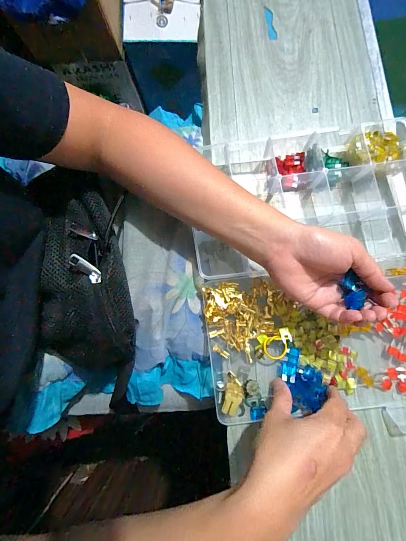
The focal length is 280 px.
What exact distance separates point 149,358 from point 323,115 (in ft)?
1.35

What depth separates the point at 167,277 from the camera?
0.34 meters

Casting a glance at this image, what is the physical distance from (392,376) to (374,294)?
0.12 meters

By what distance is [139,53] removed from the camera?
32.93 inches

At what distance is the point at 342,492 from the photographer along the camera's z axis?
0.34 metres

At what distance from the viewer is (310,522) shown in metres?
0.34

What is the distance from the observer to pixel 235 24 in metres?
0.40

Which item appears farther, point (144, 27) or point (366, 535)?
point (144, 27)

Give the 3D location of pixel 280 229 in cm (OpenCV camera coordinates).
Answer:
(7.3, -4.0, 25.9)

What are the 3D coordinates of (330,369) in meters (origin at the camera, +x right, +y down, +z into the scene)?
(0.147, 0.111, 0.334)

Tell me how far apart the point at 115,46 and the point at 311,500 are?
1.07 meters

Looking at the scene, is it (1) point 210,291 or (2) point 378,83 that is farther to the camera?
(2) point 378,83

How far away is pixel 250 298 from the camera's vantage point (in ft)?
1.10

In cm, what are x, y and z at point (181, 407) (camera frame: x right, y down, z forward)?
(-3.0, 19.3, 42.7)

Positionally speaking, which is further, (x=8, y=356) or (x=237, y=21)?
(x=237, y=21)

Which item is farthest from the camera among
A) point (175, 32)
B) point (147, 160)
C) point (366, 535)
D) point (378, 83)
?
point (175, 32)

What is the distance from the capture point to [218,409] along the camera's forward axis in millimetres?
344

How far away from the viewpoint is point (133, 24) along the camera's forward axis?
785 millimetres

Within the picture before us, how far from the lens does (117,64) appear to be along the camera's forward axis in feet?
2.70

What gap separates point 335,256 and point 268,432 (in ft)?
0.55

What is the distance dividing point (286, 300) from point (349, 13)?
0.47 m

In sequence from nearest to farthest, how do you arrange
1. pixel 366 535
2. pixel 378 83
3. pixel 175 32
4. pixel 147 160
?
pixel 147 160 → pixel 366 535 → pixel 378 83 → pixel 175 32

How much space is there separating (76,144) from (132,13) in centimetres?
83.4
